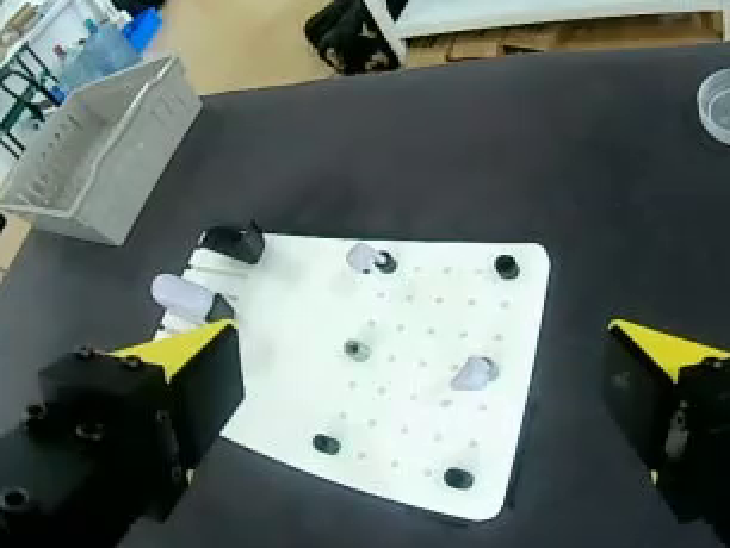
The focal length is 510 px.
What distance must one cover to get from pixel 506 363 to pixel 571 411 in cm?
4.4

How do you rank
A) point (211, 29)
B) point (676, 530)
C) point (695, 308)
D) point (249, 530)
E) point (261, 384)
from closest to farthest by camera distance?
1. point (676, 530)
2. point (695, 308)
3. point (249, 530)
4. point (261, 384)
5. point (211, 29)

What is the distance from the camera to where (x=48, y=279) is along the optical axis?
582 millimetres

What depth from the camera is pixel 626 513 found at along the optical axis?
0.652 ft

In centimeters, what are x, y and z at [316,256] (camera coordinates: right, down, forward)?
(-3.5, -1.2, 36.4)

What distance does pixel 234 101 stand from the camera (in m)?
0.56

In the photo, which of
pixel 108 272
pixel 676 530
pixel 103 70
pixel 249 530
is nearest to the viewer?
pixel 676 530

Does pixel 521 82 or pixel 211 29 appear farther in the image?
pixel 211 29

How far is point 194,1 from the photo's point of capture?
3.38 metres

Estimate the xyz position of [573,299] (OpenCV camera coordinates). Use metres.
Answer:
(0.113, 0.017, 0.263)

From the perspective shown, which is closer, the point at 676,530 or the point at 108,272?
the point at 676,530

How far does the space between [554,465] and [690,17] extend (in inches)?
60.47

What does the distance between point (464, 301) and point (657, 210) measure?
0.13 metres

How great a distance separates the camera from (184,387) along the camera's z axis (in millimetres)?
92

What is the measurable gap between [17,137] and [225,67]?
2040 mm

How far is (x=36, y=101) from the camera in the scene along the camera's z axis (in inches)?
114.55

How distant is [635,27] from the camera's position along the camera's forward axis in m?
1.24

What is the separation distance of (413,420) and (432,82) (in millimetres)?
284

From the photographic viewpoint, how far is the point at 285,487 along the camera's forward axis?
0.964ft

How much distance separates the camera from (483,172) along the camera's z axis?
0.34 metres

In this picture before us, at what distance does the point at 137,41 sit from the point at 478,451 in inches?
149.62

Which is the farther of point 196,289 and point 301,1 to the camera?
point 301,1

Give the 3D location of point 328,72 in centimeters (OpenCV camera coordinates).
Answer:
(-16.1, -79.1, 189.1)
